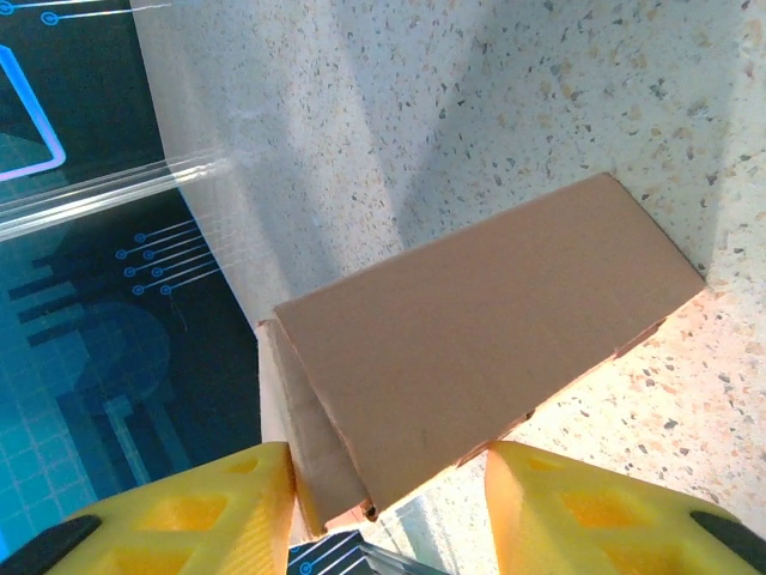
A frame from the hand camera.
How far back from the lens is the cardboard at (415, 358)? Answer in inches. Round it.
Estimated at 3 inches.

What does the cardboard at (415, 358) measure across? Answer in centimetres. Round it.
Just about 4 centimetres.

